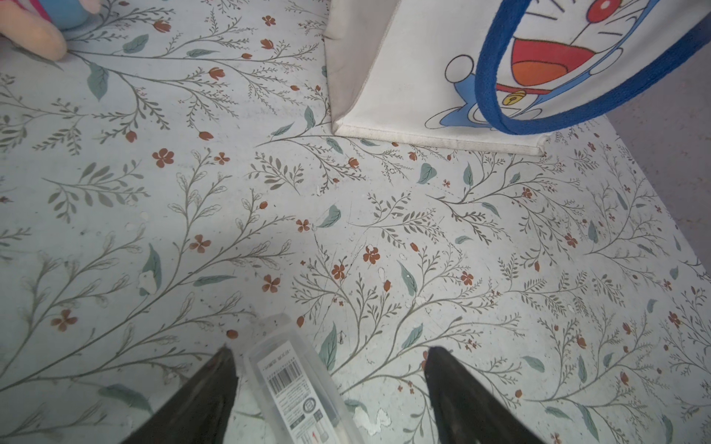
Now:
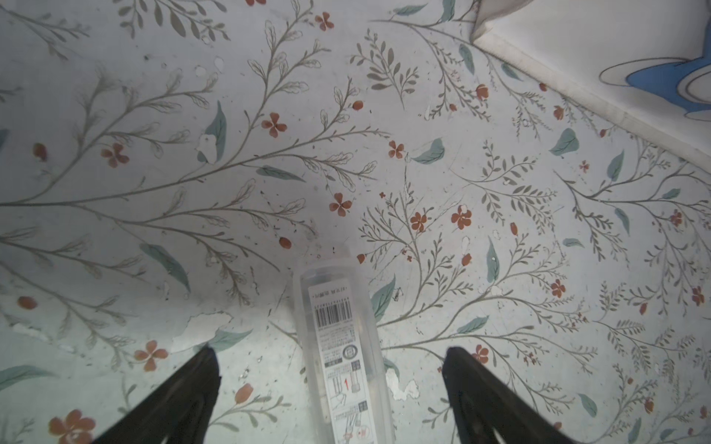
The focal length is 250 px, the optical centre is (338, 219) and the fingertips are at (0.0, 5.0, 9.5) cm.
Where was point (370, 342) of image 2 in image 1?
[326, 389]
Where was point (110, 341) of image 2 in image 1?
out of view
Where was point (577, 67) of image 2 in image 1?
[410, 125]
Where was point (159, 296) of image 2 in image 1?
[124, 433]
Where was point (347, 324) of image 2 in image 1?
[299, 381]
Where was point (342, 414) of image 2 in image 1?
out of view
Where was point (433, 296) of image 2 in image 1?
[371, 326]
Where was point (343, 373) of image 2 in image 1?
[309, 427]
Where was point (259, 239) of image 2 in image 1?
[208, 341]
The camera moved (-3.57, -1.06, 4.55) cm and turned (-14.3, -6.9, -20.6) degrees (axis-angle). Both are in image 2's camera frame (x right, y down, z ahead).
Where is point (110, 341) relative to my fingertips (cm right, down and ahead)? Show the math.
In image 1: out of view, so can't triangulate
Depth by eye ≈ 13.2 cm
Right of the camera ≈ -12.1 cm
Down from the camera ≈ 6.1 cm
From the fingertips = (right, down, depth) - fingertips = (-12.1, 6.1, 13.2) - (0.0, 5.0, 9.5) = (-12.1, 1.1, 3.7) cm
Between the fingers? no
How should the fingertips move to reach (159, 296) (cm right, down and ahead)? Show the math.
In image 1: (124, 433)
Lens distortion: small, but non-square pixels can throw off triangulation
Depth by eye ≈ 13.8 cm
Right of the camera ≈ -9.9 cm
Down from the camera ≈ 4.0 cm
From the fingertips = (right, down, depth) - fingertips = (-9.9, 4.0, 13.8) - (0.0, 5.0, 9.5) = (-9.9, -1.0, 4.3) cm
Between the fingers? no
